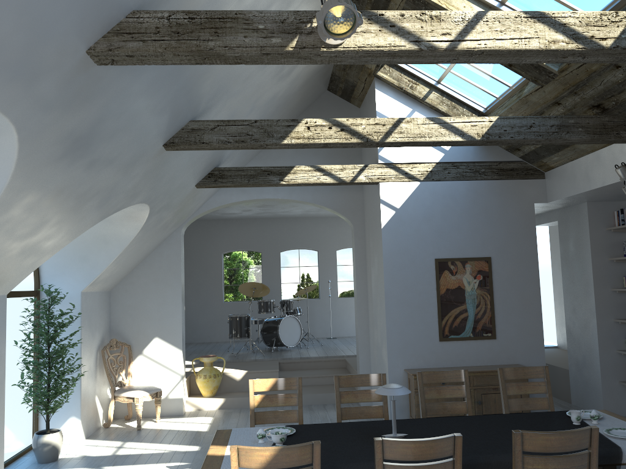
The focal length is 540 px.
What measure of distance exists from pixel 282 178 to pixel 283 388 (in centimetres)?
299

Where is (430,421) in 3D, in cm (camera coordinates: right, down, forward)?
(89, 142, 412)

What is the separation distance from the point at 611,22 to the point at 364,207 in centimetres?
526

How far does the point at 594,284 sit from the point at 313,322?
7257mm

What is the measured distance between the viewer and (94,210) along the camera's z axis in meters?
4.84

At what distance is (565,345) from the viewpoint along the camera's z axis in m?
9.77

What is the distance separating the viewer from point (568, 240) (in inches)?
300

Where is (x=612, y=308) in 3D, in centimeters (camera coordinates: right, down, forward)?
(389, 96, 704)

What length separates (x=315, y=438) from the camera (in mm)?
3772

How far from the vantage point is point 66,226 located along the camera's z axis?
463 cm

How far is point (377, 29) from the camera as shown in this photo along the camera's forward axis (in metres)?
3.02

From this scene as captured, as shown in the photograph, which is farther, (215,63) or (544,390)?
(544,390)

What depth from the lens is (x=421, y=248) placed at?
6.94m

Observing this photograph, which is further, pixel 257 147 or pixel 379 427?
pixel 257 147

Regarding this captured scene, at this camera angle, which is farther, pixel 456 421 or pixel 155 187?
pixel 155 187

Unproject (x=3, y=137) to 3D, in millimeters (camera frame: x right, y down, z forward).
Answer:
(-1730, -545, 3029)

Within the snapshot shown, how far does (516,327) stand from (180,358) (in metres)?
4.64

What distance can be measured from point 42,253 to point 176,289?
3309 mm

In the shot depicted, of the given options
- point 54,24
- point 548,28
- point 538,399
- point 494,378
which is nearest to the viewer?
point 54,24

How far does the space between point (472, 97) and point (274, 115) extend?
2.55 m

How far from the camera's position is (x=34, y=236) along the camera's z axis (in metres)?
4.28

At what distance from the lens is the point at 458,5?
5050 millimetres

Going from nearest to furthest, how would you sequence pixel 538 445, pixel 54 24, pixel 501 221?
pixel 54 24 → pixel 538 445 → pixel 501 221
